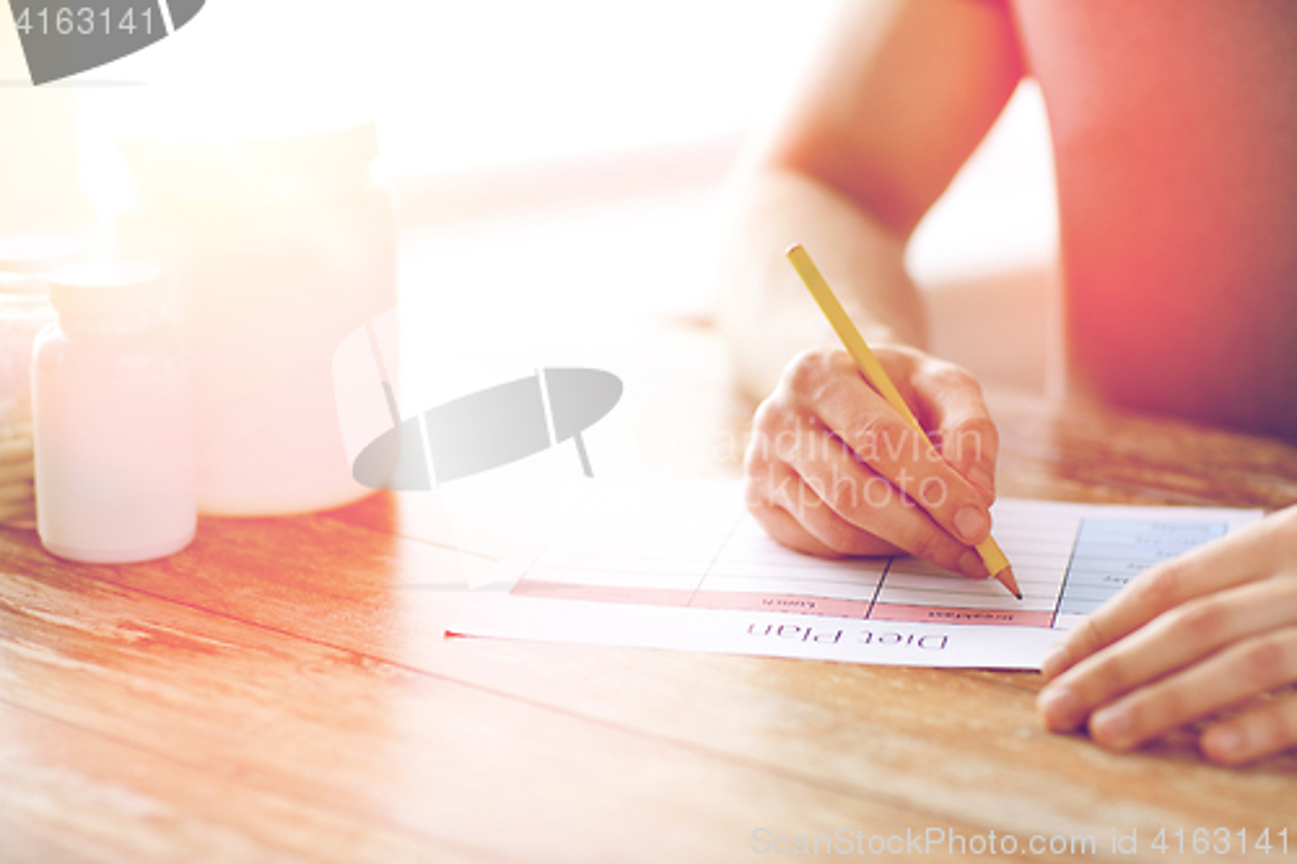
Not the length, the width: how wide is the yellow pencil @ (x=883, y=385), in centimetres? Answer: approx. 0.7cm
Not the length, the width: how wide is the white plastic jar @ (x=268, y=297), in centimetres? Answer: approx. 8.8cm
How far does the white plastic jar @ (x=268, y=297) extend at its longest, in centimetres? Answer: approx. 14.9cm
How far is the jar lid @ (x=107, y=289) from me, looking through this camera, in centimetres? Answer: approx. 69.7cm
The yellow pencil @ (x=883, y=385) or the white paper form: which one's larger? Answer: the white paper form
